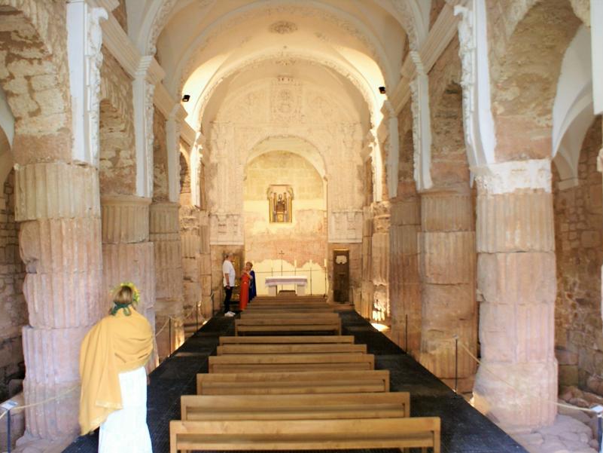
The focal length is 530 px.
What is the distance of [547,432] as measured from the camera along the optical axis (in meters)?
5.68

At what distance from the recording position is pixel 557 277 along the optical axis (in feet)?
31.2

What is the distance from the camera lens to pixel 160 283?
10.7 metres

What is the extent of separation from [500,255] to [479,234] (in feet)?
1.32

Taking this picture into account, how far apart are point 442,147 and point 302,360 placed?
4.38 metres

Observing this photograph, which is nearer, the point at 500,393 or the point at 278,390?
the point at 278,390

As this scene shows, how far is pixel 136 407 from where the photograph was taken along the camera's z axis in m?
4.00

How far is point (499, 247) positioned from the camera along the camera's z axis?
5.88m

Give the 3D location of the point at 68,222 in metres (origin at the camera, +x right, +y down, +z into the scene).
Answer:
(-2.45, -0.04, 5.48)

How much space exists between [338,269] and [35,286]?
1246 cm

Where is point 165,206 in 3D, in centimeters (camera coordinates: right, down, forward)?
(-273, -41, 1053)

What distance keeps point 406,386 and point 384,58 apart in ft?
23.2

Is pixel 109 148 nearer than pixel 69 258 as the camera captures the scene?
No

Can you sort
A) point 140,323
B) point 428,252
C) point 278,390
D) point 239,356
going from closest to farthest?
point 140,323 → point 278,390 → point 239,356 → point 428,252

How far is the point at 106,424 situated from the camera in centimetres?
396

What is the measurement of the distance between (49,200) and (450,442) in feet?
15.0

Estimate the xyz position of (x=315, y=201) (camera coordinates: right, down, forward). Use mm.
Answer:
(597, -1047, 22168)

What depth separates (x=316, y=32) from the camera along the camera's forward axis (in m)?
13.0

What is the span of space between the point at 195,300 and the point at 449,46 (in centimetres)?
972

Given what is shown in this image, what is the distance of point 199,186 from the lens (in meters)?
15.2

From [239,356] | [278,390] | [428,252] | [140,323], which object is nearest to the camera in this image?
[140,323]

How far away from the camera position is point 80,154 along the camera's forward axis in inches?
221

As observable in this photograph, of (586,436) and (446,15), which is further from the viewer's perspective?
(446,15)
